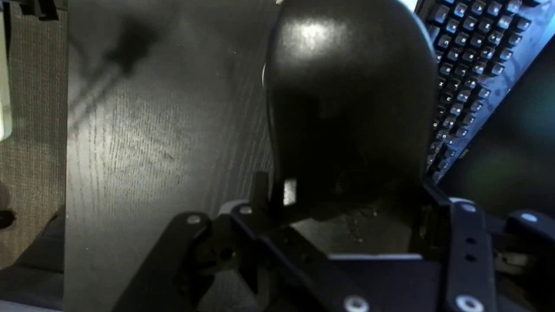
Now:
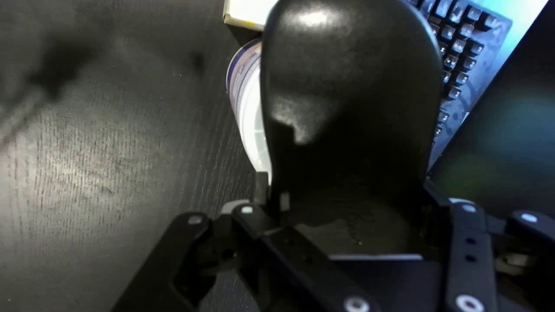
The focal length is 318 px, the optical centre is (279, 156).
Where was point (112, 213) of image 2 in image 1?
[173, 177]
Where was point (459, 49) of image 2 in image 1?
[505, 25]
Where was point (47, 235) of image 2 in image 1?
[118, 194]
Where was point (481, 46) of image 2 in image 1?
[528, 22]
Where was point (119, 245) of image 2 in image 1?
[177, 206]
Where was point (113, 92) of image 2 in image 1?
[177, 68]
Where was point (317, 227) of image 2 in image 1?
moved
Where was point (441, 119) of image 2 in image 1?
[483, 95]
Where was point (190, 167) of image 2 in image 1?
[240, 137]
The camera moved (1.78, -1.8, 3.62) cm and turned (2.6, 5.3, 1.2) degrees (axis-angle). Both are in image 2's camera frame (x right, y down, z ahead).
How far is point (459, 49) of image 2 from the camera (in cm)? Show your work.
Same point in image 1: (505, 25)
Lens distortion: small
Without the rotation = (505, 25) rotated by (-2.6, -5.3, -1.2) degrees = (458, 44)
Disparity in y = 44 - 49 = -5 px, too small to triangulate
Estimated depth ≈ 37.5 cm
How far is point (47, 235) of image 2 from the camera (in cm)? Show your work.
Same point in image 1: (118, 194)
Lens distortion: small
Without the rotation = (118, 194) rotated by (-2.6, -5.3, -1.2) degrees = (79, 215)
Disparity in x = 79 - 47 = 32 px
Pixels from centre = 79 - 279 = -200 px
Depth = (focal length * move right - pixels from centre * move ahead) / disparity = (318 * 1.78 - (-200) * 3.62) / 32 = (566.04 - (-724)) / 32 = 1290.04 / 32 = 40.3 cm
